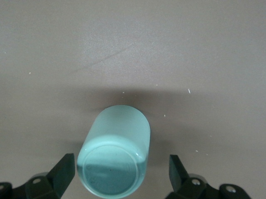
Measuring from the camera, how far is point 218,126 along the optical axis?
20.2 cm

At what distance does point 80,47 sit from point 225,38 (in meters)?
0.171

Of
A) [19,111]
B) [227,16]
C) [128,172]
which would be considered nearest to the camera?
[128,172]

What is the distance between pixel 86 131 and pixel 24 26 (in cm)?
14.6

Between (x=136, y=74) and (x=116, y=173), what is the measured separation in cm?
11.3

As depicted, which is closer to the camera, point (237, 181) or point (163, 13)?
point (163, 13)

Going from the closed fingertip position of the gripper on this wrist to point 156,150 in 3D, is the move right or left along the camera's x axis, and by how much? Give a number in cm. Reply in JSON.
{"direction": "right", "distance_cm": 4.0}

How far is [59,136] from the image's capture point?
20.9 cm

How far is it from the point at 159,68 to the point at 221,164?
0.497 ft

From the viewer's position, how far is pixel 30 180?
106mm

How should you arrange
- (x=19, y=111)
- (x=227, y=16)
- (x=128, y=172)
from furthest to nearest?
1. (x=19, y=111)
2. (x=227, y=16)
3. (x=128, y=172)

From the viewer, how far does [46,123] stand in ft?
0.678

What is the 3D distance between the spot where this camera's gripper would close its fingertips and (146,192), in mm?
92

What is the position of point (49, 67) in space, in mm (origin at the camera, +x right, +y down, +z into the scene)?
(-104, -40, 195)

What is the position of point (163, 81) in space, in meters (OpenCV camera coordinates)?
(0.035, -0.022, 0.194)

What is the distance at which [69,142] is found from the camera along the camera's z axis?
0.210m

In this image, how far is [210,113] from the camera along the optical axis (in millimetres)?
199

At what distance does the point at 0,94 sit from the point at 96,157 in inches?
6.61

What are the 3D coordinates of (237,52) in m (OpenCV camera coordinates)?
(0.121, -0.057, 0.187)

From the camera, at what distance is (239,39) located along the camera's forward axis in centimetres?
18.4

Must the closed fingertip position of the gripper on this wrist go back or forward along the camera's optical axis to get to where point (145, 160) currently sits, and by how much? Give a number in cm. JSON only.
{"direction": "back", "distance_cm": 3.4}

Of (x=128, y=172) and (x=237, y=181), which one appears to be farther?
(x=237, y=181)

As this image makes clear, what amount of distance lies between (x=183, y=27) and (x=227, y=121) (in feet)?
0.417

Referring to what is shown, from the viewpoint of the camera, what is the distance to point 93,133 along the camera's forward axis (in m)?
0.144

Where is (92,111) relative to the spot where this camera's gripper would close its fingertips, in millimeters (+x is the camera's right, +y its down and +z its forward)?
(-42, -45, 39)

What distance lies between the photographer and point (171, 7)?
181 mm

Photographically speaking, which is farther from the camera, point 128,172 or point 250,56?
point 250,56
